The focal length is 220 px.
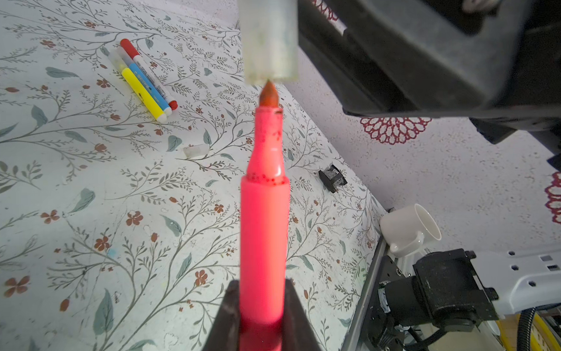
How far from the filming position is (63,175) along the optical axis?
207mm

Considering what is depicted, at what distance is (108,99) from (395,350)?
1.790 feet

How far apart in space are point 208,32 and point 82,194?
0.515m

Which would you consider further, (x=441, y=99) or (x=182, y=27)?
(x=182, y=27)

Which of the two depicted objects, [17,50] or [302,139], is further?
[302,139]

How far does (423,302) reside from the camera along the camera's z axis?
13.87 inches

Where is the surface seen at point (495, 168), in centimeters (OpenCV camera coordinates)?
(47.2, -1.6, 52.5)

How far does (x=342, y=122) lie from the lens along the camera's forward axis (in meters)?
0.667

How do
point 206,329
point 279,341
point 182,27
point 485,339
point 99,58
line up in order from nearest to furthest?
point 279,341, point 206,329, point 99,58, point 182,27, point 485,339

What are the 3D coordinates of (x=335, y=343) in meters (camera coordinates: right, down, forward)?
(0.073, 0.213, 0.311)

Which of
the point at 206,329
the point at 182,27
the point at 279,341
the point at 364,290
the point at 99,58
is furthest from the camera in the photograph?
the point at 182,27

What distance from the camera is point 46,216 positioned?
18.4 cm

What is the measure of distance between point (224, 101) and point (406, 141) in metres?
0.476

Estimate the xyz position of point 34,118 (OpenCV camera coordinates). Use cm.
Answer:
(-27.2, -5.9, 21.4)

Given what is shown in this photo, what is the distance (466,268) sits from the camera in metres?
0.324

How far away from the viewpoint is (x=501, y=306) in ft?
0.964

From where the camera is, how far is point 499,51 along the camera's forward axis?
0.063m

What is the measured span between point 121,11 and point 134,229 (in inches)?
16.73

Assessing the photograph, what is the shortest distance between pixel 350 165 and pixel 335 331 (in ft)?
1.509

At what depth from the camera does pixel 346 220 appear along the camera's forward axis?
486 millimetres

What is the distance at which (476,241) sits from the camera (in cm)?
58.5

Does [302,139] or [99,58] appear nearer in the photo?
[99,58]

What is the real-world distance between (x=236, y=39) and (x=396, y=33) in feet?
2.329
